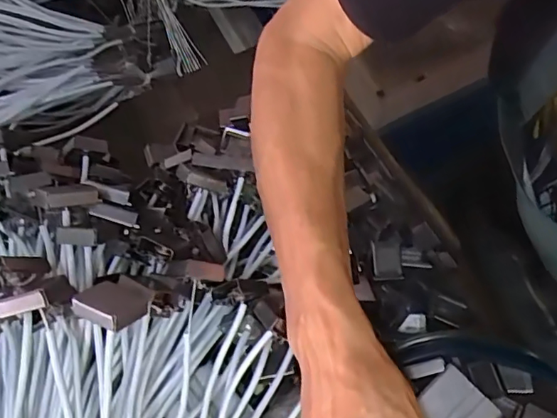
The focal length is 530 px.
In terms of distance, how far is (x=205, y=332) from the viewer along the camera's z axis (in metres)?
0.391

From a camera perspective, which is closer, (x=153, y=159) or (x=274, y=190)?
(x=274, y=190)

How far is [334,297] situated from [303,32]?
0.589 feet

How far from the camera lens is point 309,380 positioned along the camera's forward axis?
284 millimetres

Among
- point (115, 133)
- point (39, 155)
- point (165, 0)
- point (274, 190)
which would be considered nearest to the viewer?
point (274, 190)

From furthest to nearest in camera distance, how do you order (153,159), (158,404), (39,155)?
(153,159) > (39,155) > (158,404)

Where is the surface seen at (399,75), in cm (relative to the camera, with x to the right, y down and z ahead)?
(16.4, -18.0, 71.3)

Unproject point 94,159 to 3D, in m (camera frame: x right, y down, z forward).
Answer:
(-0.152, -0.040, 0.443)

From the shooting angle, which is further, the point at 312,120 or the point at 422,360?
the point at 422,360

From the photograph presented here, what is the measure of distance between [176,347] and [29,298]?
121mm

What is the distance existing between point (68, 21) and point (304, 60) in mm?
425

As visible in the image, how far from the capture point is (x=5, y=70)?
62.4cm

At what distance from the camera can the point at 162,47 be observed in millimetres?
764

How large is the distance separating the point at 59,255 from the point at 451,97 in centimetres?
53.0

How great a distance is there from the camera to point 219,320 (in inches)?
15.40

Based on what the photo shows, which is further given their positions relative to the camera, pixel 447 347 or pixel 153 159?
pixel 153 159

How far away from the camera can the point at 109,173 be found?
0.453 metres

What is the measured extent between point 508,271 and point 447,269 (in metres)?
0.086

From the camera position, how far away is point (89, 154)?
0.436m

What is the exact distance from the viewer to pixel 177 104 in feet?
2.157

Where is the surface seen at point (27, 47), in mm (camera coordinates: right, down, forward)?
(-291, -187, 627)

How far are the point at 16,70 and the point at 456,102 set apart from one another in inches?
21.28

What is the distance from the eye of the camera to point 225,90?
2.087 feet
